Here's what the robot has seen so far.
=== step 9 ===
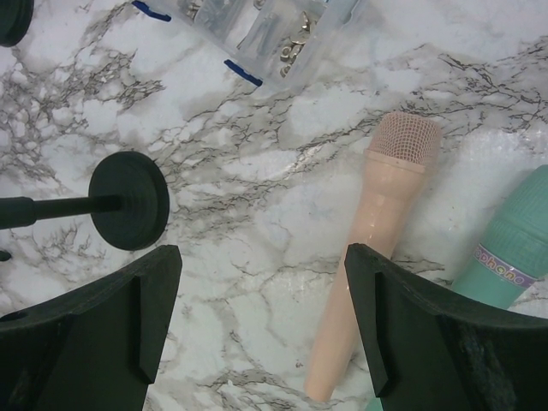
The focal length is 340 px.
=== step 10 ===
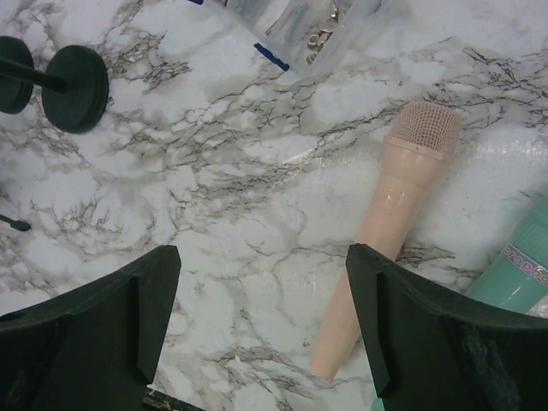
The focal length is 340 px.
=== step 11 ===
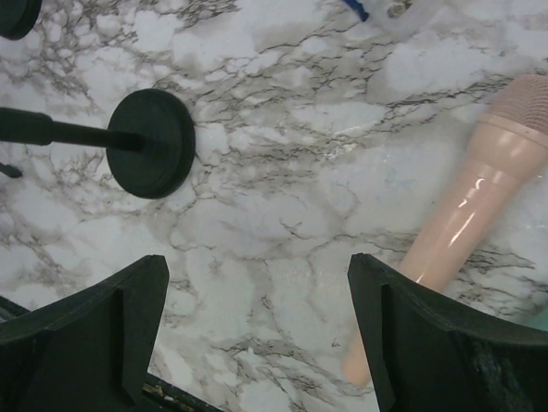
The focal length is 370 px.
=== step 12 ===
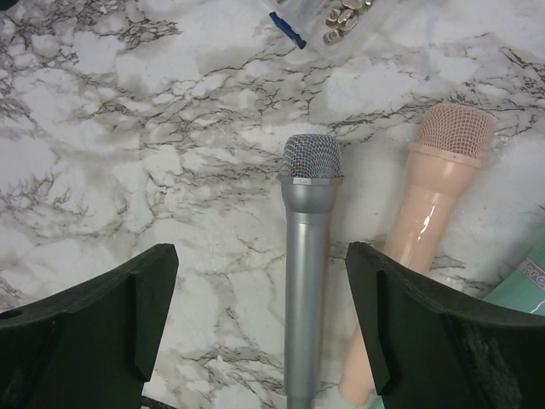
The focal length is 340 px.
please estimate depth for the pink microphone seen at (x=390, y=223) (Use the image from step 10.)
Roughly 0.242 m from the viewpoint.

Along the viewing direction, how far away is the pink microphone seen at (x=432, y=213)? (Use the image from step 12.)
I'd say 0.217 m.

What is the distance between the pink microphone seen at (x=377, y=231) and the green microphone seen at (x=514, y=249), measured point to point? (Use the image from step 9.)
Looks like 0.081 m.

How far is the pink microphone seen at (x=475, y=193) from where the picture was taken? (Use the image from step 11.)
0.218 m.

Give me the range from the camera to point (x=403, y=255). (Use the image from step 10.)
It's about 0.274 m away.

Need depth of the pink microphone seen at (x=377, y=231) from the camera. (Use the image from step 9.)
Close to 0.233 m.

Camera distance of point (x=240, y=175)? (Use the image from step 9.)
I'd estimate 0.316 m.

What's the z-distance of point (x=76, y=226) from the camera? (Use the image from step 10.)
0.454 m from the camera.

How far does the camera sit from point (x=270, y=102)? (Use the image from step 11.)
About 0.315 m from the camera.

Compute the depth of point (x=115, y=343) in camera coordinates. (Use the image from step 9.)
Its depth is about 0.087 m.

